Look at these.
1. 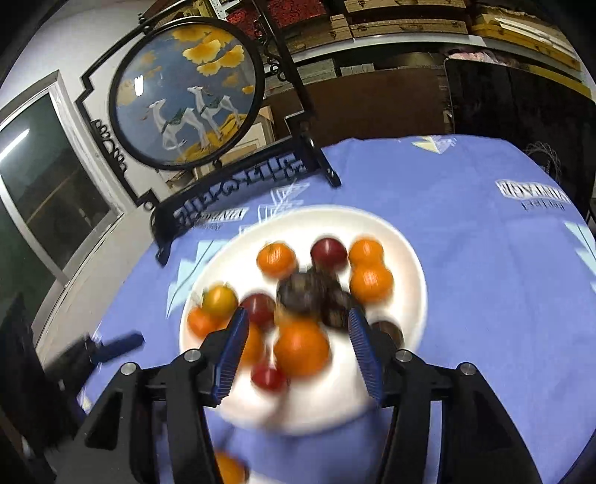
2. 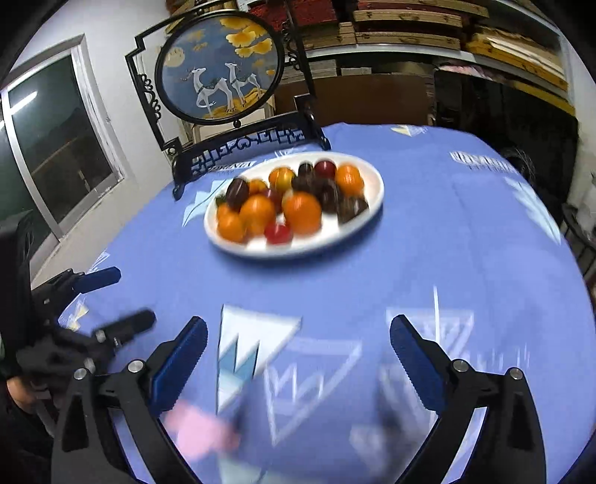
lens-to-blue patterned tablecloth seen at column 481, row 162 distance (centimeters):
33.0
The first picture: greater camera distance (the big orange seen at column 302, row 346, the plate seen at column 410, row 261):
plate
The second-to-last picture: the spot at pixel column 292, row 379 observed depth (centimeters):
18.0
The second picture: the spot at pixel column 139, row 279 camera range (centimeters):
30.0
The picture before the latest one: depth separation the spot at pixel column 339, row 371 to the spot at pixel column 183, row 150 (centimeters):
18.6
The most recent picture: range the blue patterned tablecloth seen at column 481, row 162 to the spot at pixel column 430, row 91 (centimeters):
81.1
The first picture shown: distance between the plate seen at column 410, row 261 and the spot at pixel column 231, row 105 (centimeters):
37.2
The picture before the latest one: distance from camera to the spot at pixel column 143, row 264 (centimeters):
44.7
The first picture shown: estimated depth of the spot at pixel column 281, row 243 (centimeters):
25.9
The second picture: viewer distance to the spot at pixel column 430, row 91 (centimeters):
78.1
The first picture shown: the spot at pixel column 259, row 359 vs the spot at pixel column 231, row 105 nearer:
spot at pixel column 259, row 359
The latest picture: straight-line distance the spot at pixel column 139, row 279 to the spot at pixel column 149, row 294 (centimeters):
5.4
